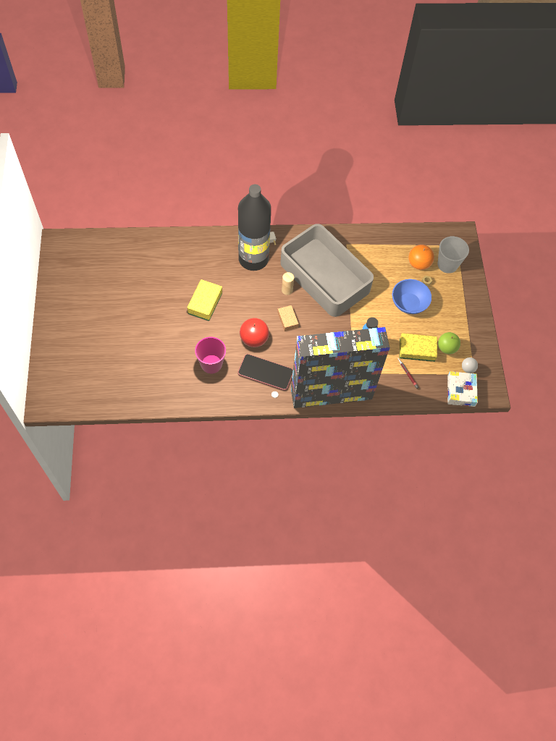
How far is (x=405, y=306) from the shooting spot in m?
2.305

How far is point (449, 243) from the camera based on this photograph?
7.688ft

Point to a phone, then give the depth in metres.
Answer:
(266, 372), 2.193 metres

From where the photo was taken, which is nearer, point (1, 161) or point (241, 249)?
point (1, 161)

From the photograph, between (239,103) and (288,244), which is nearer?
(288,244)

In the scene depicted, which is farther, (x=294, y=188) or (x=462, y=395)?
(x=294, y=188)

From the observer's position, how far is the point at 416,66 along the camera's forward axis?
315.6 centimetres

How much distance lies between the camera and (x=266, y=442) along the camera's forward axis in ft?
9.142

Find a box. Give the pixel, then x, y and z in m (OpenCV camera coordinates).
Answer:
(287, 318), at (0.027, -0.145, 2.253)

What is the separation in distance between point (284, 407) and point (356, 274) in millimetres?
462

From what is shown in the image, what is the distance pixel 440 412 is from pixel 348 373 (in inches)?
12.95

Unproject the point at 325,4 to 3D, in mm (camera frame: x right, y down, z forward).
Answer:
(218, -1684, 3759)

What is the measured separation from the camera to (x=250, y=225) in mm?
2155

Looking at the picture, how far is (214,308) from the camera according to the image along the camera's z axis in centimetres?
227.8

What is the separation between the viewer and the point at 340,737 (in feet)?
7.825

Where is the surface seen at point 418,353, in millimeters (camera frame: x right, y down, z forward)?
(381, -46, 2209)

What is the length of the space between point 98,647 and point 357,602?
2.641ft

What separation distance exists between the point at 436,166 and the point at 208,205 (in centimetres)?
95.8

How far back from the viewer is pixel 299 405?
2146 mm
